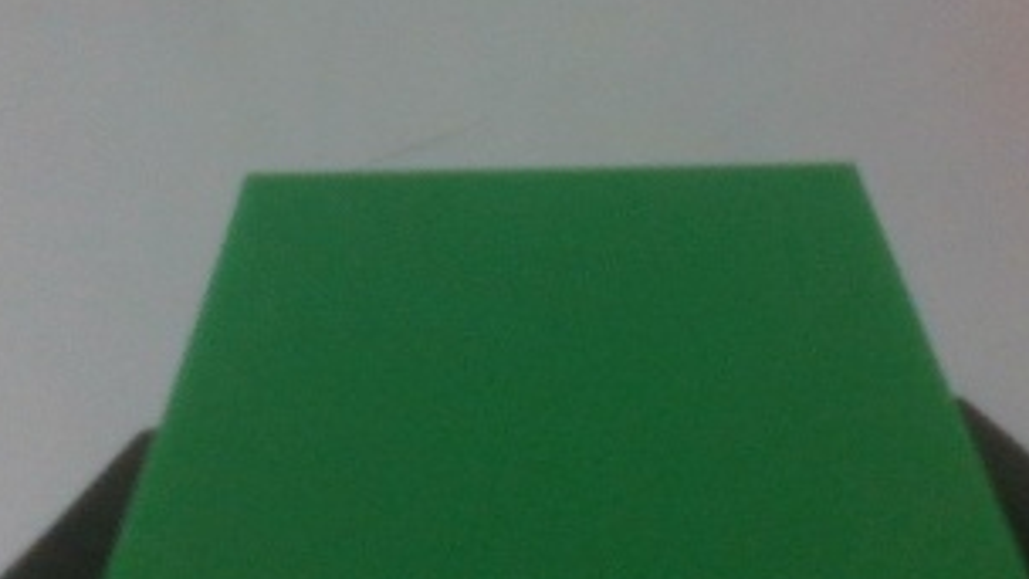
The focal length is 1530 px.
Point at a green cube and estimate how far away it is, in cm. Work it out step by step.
Location: (566, 509)
Opposite edges: (147, 462), (976, 462)
Size in pixels = 976 - 147 = 829 px
Actual size ~ 5.4 cm
Depth = focal length * actual size / size in pixels = 1530 * 5.4 / 829 = 10.0 cm
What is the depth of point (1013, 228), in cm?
22.6
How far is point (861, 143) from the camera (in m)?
0.221
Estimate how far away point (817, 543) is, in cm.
9.2
